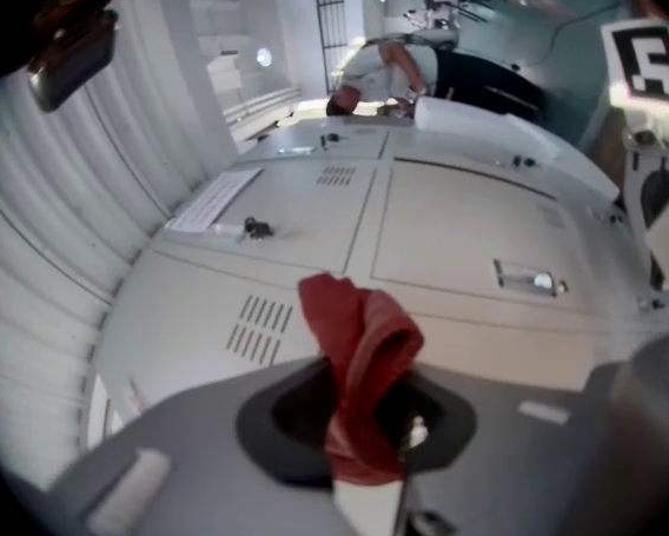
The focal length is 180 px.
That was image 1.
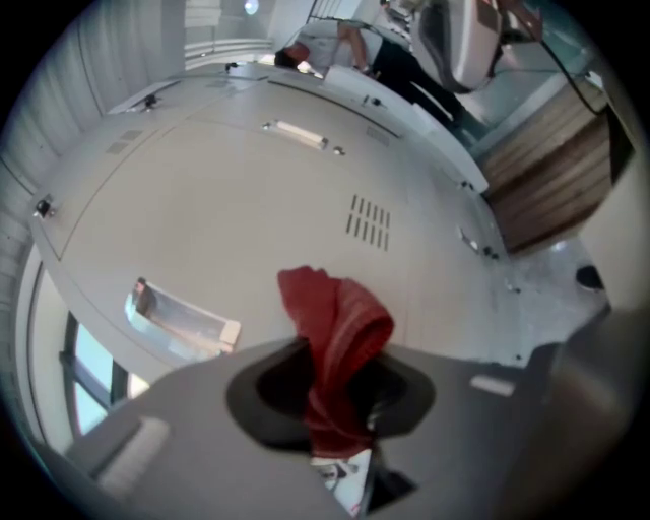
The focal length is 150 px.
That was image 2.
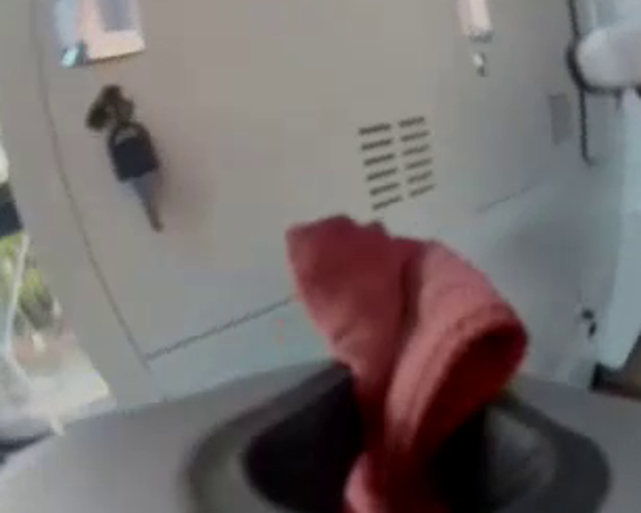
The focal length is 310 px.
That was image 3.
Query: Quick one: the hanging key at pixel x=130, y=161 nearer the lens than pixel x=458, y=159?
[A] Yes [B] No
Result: [A] Yes
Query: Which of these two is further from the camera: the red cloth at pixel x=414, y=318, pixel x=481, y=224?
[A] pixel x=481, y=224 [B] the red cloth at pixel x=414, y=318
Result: [A] pixel x=481, y=224
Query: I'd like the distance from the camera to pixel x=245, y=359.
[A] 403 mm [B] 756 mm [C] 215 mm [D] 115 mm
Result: [C] 215 mm
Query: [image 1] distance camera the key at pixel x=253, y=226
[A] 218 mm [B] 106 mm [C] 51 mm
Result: [A] 218 mm
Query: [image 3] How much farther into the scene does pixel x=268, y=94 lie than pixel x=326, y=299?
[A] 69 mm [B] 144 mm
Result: [A] 69 mm
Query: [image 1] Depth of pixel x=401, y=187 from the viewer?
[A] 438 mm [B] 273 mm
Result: [B] 273 mm
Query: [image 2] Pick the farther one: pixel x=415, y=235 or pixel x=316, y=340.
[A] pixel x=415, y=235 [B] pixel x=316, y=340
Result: [A] pixel x=415, y=235
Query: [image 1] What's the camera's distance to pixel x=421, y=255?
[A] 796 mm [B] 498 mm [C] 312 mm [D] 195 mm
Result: [D] 195 mm
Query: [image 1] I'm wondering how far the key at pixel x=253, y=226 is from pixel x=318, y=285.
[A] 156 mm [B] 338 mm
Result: [A] 156 mm
